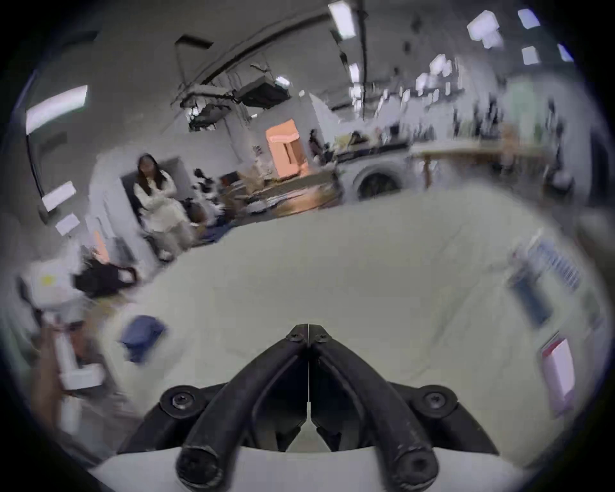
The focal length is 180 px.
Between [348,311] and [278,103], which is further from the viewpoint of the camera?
[278,103]

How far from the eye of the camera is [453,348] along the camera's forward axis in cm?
21.8

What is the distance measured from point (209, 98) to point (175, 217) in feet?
15.99

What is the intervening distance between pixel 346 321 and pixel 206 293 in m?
0.44

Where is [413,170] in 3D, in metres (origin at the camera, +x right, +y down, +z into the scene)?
(0.794, -0.568, 1.143)

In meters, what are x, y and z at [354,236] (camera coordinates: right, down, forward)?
(0.177, -0.036, 0.674)

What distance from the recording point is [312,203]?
6.106 ft

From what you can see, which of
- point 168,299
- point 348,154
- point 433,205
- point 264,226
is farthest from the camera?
point 348,154

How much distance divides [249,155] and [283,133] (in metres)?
1.61

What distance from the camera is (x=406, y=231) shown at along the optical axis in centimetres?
61.4

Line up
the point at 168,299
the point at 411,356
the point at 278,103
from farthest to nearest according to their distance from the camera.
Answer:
the point at 278,103, the point at 168,299, the point at 411,356

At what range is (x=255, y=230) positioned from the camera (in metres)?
1.04

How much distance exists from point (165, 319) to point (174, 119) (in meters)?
7.14

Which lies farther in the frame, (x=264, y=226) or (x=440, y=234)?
(x=264, y=226)

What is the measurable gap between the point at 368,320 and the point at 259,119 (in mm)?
7188

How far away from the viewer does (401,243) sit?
551 mm

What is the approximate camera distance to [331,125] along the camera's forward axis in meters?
6.49

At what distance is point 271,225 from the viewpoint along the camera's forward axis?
1.03m

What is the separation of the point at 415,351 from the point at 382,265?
0.877 ft

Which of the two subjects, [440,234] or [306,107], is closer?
[440,234]

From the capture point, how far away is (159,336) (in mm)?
362

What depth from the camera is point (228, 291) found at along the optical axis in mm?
516

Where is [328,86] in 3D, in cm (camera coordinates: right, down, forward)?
(89.7, -675.1, 577.3)
